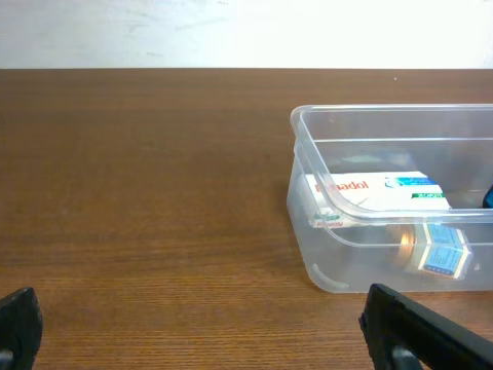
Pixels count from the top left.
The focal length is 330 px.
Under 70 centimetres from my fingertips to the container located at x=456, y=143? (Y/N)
Y

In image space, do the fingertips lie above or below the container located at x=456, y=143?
below

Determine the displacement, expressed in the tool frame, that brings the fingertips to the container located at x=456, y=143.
right: 23.7 centimetres; down: 2.9 centimetres; forward: 22.8 centimetres

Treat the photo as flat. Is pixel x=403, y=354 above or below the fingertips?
below

